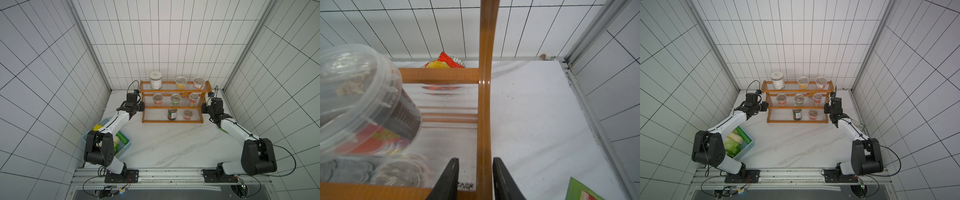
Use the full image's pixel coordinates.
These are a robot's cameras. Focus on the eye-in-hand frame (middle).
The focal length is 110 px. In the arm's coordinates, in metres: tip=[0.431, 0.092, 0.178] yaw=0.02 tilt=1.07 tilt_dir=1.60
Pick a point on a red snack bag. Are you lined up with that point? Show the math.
Red snack bag: at (444, 62)
Going straight down, the gripper lands at: (476, 164)
Gap right in the picture ~ -0.090 m
Gap up in the picture ~ 0.242 m
Picture right, in the arm's axes = (cos(yaw), sin(yaw)) = (cos(0.02), sin(0.02)) = (1.000, 0.020)
Picture up, in the arm's axes = (-sin(yaw), cos(yaw)) = (-0.020, 1.000)
Move = gap right * picture right + gap up * picture up = -0.090 * (1.000, 0.020) + 0.242 * (-0.020, 1.000) = (-0.095, 0.240) m
Goal = tip + move = (0.431, 0.092) + (-0.095, 0.240) = (0.336, 0.332) m
Length of the move = sqrt((-0.095)**2 + 0.240**2) = 0.258 m
Lined up (within 0.02 m)? 0.258 >= 0.02, so no
